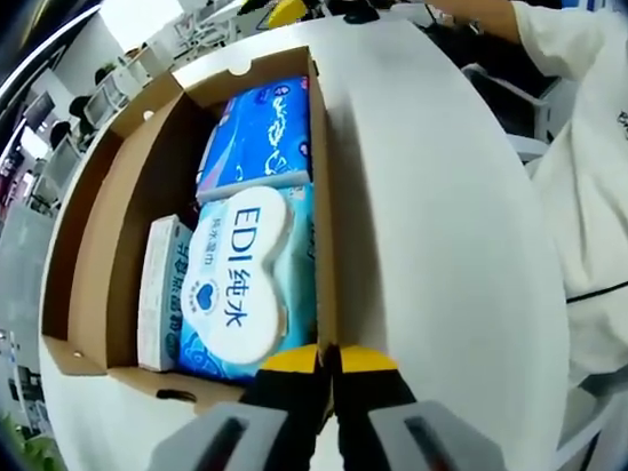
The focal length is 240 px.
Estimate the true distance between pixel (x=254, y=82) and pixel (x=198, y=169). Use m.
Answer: roughly 0.114 metres
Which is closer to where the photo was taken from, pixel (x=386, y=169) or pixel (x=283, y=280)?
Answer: pixel (x=283, y=280)
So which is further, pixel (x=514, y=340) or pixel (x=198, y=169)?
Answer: pixel (x=198, y=169)
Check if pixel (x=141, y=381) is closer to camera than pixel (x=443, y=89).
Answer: yes
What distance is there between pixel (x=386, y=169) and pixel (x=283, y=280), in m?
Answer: roughly 0.143 metres
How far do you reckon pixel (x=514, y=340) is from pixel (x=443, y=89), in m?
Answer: roughly 0.300 metres
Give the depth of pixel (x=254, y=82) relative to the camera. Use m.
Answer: roughly 0.220 metres
